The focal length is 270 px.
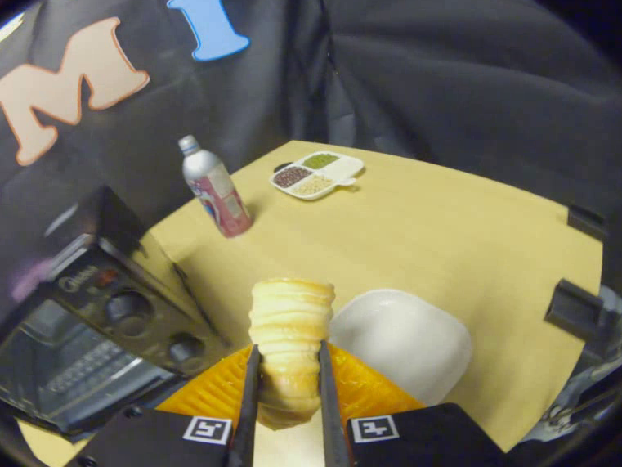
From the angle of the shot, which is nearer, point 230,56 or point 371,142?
point 230,56

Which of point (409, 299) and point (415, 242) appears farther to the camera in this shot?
point (415, 242)

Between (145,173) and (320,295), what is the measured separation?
56.6 cm

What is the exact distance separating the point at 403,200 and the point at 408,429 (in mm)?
351

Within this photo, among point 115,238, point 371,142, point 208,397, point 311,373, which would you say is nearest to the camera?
point 208,397

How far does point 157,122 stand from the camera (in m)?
0.482

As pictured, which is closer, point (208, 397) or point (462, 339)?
point (208, 397)

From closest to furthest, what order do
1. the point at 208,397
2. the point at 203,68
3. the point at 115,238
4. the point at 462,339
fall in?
the point at 208,397, the point at 115,238, the point at 462,339, the point at 203,68

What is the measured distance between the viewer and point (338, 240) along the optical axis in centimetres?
33.5

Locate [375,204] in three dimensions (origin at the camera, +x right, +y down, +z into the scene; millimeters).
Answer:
(93, -48, 375)

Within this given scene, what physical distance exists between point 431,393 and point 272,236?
0.298 m

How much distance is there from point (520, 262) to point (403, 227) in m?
0.157

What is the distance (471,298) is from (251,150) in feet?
2.091

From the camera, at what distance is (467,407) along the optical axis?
0.459 feet

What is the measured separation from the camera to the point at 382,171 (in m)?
0.445

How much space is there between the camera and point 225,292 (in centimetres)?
31.0

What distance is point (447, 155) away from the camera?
2.473 feet

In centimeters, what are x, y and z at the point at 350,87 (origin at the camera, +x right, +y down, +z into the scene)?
(15.3, -61.7, 84.6)

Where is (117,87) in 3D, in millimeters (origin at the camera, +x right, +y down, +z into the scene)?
(-406, -377, 375)

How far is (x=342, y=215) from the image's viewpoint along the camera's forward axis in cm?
37.4

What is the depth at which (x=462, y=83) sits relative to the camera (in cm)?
52.1

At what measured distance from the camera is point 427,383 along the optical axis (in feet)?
0.554

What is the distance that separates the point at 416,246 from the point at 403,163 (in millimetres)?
233
